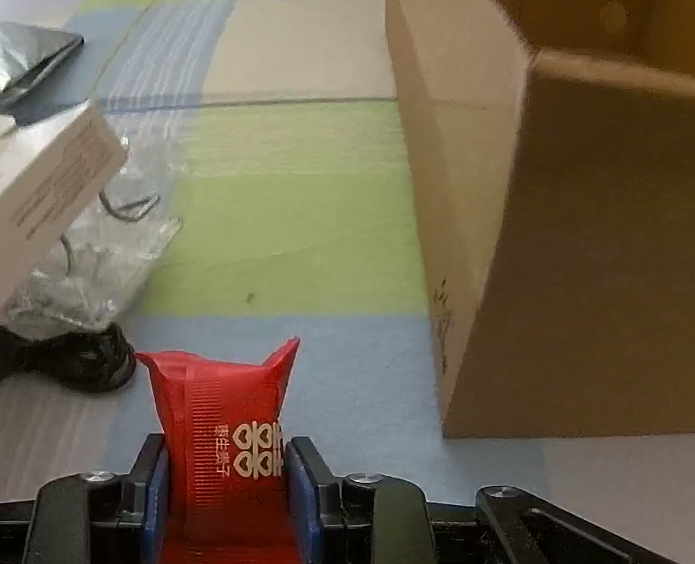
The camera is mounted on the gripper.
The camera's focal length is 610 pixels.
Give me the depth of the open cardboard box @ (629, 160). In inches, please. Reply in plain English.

Along the camera's viewing axis, the open cardboard box @ (629, 160) is 4.8 in out.

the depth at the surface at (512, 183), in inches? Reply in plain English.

The surface at (512, 183) has a depth from the camera of 5.1 in.

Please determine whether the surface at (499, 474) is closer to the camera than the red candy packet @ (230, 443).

No.

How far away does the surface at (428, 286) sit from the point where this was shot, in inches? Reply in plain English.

From the viewpoint of this photo, the surface at (428, 286) is 9.4 in away.

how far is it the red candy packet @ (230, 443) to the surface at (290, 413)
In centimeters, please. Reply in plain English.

Taking depth into account, the red candy packet @ (230, 443) and the surface at (290, 413) are 8.0 cm apart.

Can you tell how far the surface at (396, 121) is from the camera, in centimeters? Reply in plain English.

Relative to the camera, the surface at (396, 121) sits at a depth of 33.6 cm.

